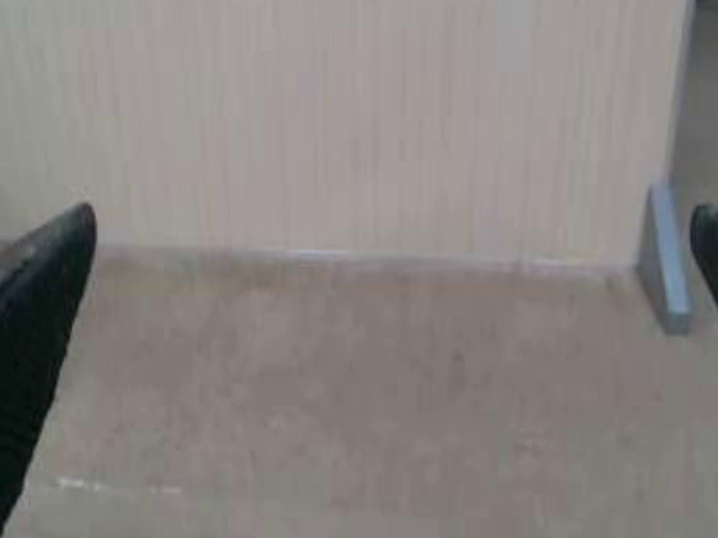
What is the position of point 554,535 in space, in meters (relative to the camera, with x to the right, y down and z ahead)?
(0.197, 0.203, 0.708)

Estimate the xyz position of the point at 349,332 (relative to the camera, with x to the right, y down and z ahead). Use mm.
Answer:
(-15, 67, 967)

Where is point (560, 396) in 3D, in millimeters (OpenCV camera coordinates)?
(251, 120, 870)

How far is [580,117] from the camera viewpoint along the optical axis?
988 mm

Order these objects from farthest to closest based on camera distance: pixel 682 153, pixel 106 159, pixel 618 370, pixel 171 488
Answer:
pixel 682 153, pixel 106 159, pixel 618 370, pixel 171 488

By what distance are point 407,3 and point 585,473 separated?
0.512 metres

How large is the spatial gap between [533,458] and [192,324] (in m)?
0.485

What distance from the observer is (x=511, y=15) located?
3.069ft

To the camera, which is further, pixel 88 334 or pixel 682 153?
pixel 682 153

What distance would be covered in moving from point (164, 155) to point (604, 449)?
0.708 meters

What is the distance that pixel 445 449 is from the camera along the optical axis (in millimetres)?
799

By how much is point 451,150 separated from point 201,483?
0.516 m

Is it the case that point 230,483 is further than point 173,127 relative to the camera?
No

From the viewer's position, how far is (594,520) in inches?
28.48

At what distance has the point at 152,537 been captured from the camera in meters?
0.701

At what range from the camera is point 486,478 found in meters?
0.766

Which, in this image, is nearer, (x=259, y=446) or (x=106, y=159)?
(x=259, y=446)

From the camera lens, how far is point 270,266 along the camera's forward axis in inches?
42.85

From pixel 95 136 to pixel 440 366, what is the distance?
1.978ft

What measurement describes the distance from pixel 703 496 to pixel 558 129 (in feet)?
1.401

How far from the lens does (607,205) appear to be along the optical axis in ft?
3.413

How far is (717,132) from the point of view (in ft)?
4.923

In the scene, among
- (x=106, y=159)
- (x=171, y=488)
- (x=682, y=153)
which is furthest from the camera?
(x=682, y=153)
